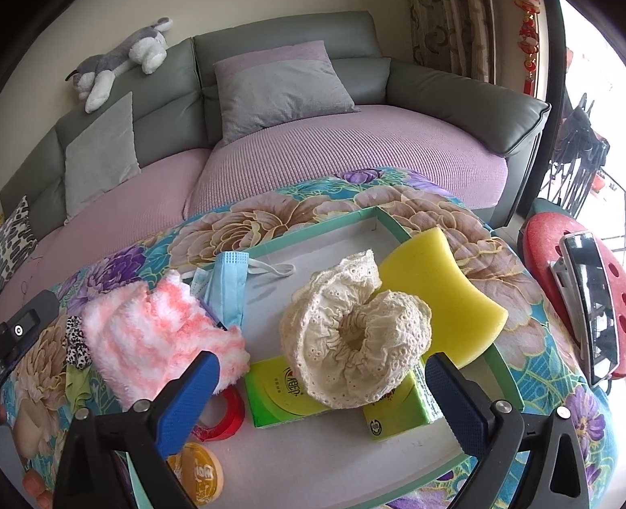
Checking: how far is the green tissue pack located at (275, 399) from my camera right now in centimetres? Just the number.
14
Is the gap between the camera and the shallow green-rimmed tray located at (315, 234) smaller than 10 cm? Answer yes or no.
no
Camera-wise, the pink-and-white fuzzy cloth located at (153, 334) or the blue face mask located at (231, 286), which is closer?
pink-and-white fuzzy cloth
